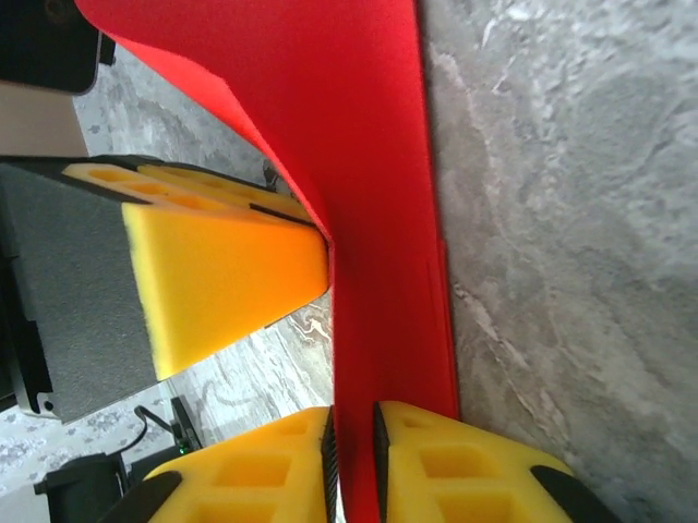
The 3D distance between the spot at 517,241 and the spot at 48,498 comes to 47.3cm.
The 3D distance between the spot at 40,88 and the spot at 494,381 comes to 13.5cm.
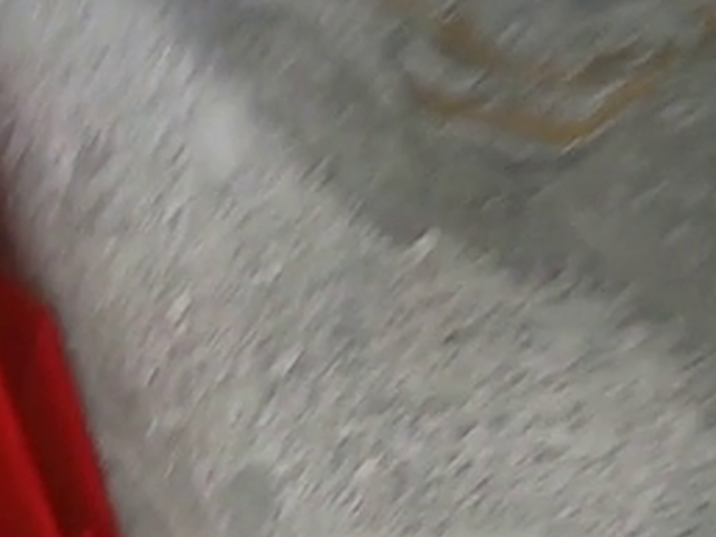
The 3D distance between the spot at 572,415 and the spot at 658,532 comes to 1.8cm.
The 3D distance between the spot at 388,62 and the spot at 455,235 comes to 2.5cm.
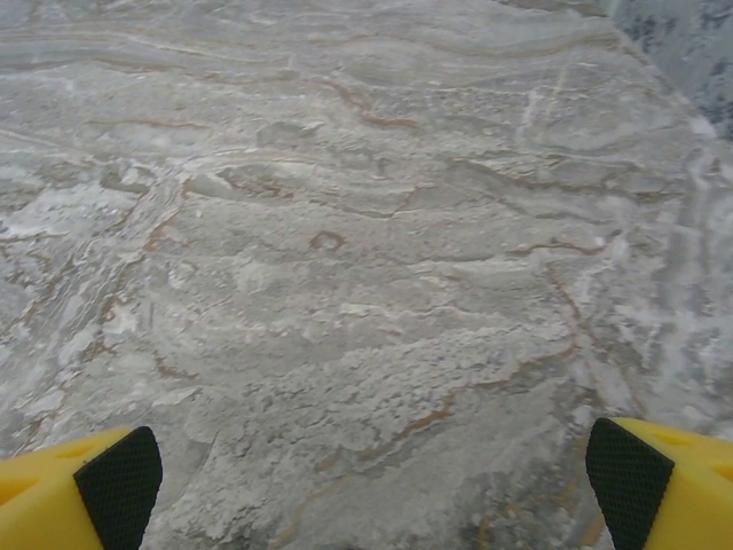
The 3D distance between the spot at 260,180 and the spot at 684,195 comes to 21.4cm.
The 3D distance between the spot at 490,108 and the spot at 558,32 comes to 11.4cm.
